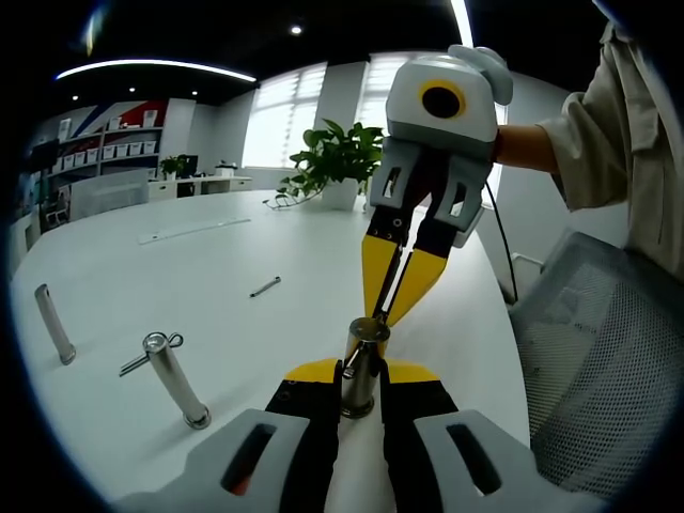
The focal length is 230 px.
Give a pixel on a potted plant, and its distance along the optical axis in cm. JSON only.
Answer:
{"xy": [332, 160], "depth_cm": 76.4}

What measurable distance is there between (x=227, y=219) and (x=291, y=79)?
3748mm

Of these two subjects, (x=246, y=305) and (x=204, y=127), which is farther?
(x=204, y=127)

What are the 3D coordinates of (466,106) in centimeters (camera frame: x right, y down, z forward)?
(6.3, -9.0, 9.8)

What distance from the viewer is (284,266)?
0.30m

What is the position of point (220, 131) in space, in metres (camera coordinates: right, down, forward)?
(-3.008, -2.826, 3.707)

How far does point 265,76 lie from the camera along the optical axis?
9.311 ft

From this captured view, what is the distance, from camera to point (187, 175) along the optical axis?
2501 millimetres

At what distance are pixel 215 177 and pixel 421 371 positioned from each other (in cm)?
345.6

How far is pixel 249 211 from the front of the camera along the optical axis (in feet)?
2.02

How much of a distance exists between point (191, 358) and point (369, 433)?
13.4 centimetres

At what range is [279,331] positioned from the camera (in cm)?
17.9

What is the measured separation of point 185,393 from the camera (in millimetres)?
71

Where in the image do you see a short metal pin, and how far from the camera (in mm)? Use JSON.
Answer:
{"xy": [361, 358], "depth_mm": 103}

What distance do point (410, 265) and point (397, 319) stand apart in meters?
0.03

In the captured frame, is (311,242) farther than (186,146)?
No

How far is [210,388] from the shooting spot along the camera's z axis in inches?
4.20

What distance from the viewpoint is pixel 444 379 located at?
0.15 m

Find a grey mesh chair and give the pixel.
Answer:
(600, 352)
